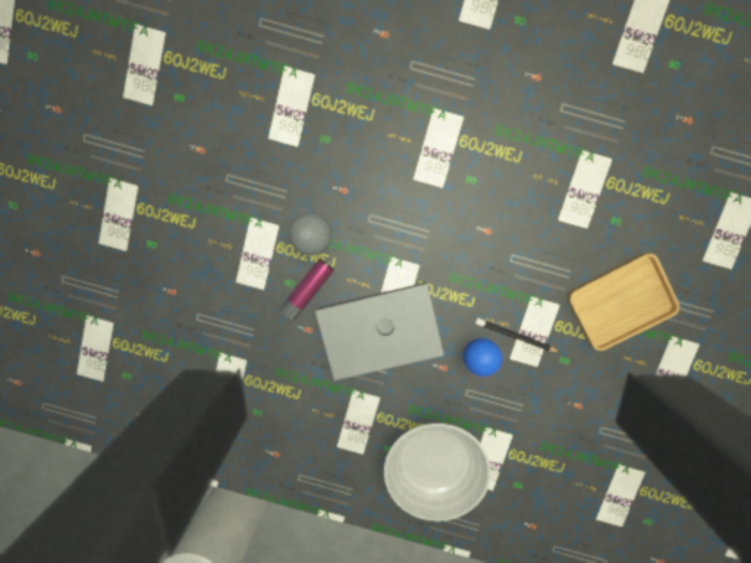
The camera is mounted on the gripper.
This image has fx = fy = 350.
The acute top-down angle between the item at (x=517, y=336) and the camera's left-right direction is 21°.
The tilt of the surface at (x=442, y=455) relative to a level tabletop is 0°.
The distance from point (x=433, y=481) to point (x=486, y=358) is 17 cm.
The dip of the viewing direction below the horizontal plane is 82°.
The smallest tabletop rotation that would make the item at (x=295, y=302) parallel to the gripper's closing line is 51°.
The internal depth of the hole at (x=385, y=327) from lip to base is 1 cm.
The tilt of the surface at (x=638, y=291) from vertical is 90°.
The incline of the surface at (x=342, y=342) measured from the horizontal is 0°.
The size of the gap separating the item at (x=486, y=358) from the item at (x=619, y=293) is 9 cm.
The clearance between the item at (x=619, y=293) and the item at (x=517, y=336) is 3 cm.
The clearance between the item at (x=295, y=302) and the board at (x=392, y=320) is 1 cm.
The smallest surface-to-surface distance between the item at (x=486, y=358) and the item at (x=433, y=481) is 6 cm.
